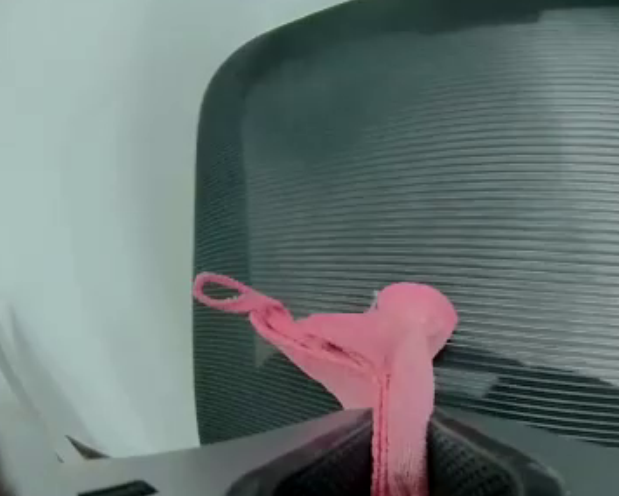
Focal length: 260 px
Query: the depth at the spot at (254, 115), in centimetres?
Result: 26.4 centimetres
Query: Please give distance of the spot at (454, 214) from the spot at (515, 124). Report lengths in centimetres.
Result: 6.8 centimetres
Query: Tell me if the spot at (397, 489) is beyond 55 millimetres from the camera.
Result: Yes
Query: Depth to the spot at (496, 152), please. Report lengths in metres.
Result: 0.122 metres
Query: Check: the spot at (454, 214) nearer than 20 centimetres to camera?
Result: Yes
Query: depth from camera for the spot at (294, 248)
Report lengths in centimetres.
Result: 21.4 centimetres
